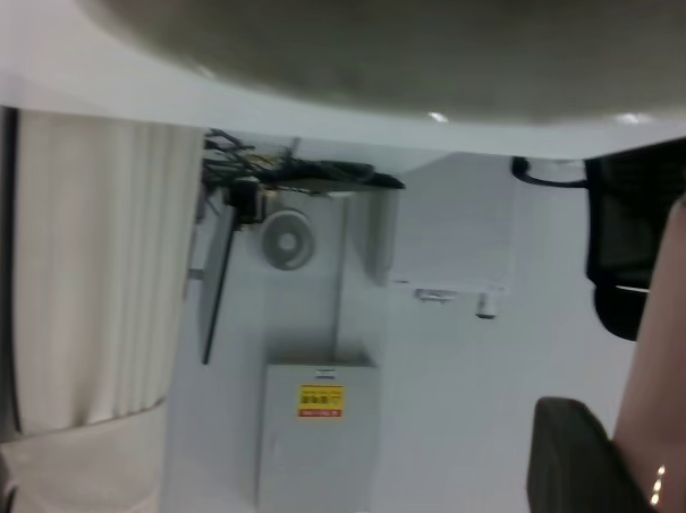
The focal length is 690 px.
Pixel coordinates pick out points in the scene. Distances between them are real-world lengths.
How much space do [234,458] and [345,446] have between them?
1.643 feet

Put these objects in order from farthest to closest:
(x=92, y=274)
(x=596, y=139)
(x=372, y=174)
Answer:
1. (x=372, y=174)
2. (x=92, y=274)
3. (x=596, y=139)

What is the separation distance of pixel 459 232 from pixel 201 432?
1.454 meters

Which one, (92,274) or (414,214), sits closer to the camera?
(92,274)

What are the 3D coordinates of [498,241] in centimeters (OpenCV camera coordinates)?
(68.4, -6.5, 304.4)

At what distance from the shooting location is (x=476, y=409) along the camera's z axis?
10.580 ft

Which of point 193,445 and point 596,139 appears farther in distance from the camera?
point 193,445

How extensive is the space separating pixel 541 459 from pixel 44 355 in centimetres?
70.0

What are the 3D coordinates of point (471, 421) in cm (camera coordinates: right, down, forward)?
(59.7, 77.3, 322.3)

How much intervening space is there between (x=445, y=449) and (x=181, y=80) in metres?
2.965

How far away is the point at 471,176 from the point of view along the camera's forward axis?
304.5 cm

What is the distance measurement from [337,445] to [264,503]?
15.80 inches

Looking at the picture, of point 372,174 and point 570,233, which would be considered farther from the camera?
point 570,233

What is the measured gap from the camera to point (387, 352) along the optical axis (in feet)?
10.454

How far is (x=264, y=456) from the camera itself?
304.6 cm

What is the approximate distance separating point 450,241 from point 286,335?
0.856 metres

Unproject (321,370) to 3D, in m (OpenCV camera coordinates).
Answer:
(-0.096, 0.513, 3.080)

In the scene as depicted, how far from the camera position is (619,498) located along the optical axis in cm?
8.8

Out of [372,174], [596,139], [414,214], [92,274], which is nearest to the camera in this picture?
[596,139]

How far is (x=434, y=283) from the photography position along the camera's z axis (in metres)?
3.005

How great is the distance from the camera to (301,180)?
180.1 cm

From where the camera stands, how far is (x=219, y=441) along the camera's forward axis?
309.8 centimetres

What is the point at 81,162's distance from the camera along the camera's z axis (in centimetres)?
71.0
